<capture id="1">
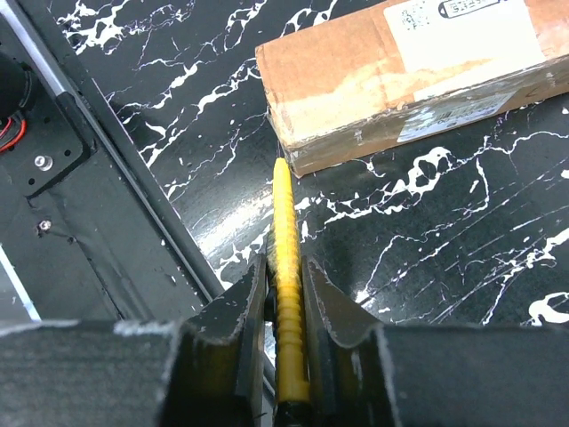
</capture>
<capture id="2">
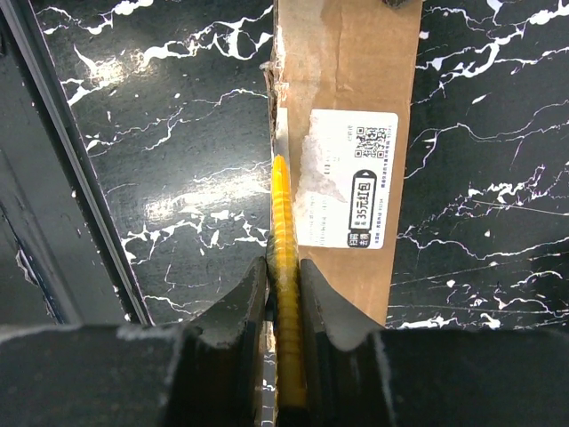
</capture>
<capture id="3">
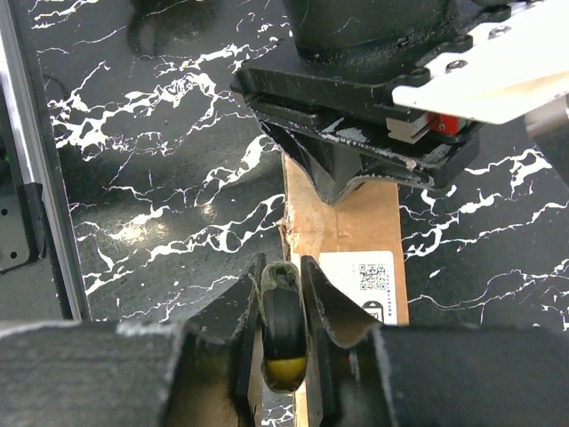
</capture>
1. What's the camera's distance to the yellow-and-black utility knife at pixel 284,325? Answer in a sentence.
Its depth is about 10.6 cm.
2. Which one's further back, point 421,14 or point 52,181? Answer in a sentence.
Point 52,181, it's more distant.
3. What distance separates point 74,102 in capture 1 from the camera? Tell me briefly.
31.9 cm.
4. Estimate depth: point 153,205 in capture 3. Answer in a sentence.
It's roughly 30.7 cm from the lens.
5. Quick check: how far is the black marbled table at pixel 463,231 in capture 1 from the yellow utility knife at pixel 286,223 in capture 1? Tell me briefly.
Roughly 17.5 cm.
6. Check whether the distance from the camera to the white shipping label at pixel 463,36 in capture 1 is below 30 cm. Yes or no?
yes
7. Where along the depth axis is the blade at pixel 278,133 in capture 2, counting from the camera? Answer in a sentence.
I'd estimate 18.4 cm.
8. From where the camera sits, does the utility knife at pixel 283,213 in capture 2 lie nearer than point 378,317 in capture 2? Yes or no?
yes
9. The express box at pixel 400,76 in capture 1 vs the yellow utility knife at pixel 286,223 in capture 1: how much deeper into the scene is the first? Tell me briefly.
Something like 6.4 cm.
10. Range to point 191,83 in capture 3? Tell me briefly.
Somewhere near 31.7 cm.
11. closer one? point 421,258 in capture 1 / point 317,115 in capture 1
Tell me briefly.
Should be point 317,115 in capture 1.
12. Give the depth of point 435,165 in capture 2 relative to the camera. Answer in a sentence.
It's about 25.9 cm away.
